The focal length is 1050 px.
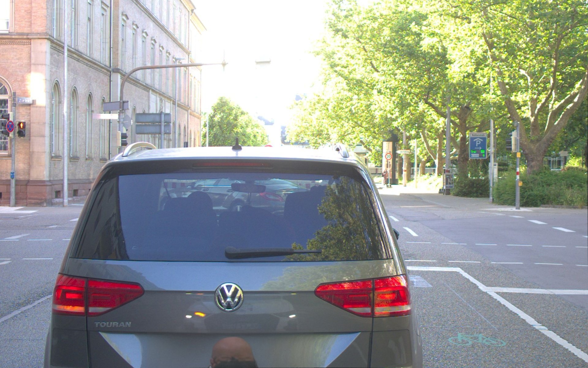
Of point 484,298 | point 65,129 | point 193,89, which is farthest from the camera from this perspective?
point 193,89

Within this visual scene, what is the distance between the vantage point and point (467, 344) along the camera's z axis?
30.4ft

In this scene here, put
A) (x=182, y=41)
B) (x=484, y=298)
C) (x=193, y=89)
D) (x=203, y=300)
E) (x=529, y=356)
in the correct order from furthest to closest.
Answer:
(x=193, y=89) → (x=182, y=41) → (x=484, y=298) → (x=529, y=356) → (x=203, y=300)

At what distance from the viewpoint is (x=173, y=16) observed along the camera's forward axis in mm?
65178

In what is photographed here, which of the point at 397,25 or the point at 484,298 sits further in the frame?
the point at 397,25

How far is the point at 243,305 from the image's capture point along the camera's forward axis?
14.3 ft

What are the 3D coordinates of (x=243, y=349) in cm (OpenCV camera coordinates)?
(-20, 70, 439)

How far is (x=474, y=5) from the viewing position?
135ft

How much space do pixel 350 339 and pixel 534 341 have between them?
5.48 meters

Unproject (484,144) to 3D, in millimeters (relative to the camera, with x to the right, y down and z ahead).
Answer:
(11601, -2109, 63293)

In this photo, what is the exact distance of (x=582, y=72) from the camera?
52.7 metres

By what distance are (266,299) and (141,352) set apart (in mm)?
582

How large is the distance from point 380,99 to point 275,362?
74.7 meters

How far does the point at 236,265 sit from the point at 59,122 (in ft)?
113

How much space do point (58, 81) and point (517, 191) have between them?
20.1 m

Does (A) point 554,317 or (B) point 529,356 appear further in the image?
(A) point 554,317

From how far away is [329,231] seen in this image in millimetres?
4509

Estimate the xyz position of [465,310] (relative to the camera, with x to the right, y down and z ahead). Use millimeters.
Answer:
(1885, 1398, 11393)

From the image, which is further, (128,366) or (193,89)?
(193,89)

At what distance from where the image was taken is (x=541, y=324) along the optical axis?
10597 millimetres

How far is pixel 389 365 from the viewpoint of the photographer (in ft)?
14.3

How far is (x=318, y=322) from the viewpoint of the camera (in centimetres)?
442

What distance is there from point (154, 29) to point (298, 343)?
2142 inches
